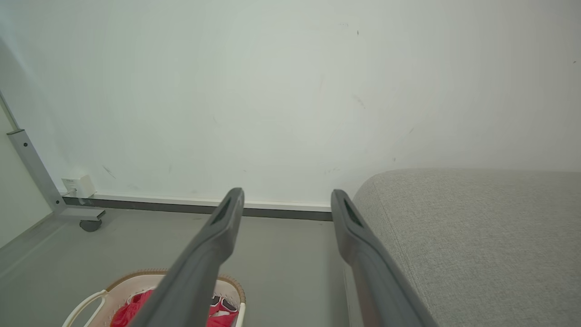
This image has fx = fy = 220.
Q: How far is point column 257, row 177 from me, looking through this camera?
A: That's 0.77 m.
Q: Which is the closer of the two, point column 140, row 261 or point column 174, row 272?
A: The nearer one is point column 174, row 272.
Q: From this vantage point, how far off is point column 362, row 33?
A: 0.53 m.
